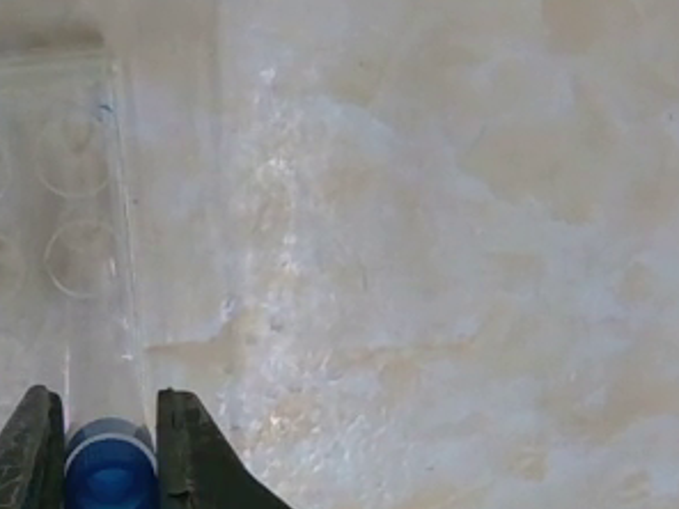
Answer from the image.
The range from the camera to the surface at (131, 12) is one hundred ninety-eight millimetres.
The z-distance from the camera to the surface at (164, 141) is two hundred six millimetres.
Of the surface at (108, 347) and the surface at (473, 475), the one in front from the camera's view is the surface at (108, 347).
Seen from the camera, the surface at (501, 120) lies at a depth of two hundred twenty-six millimetres.
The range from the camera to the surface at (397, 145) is two hundred twenty-one millimetres.
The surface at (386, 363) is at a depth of two hundred thirty-three millimetres.
